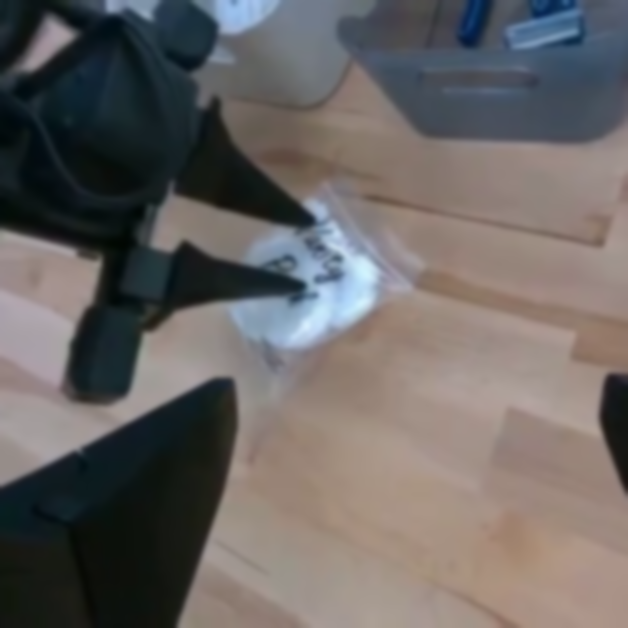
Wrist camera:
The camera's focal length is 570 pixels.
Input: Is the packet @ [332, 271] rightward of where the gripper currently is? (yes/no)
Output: no
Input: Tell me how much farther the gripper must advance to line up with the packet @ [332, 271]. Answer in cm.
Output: Something like 19.7 cm.
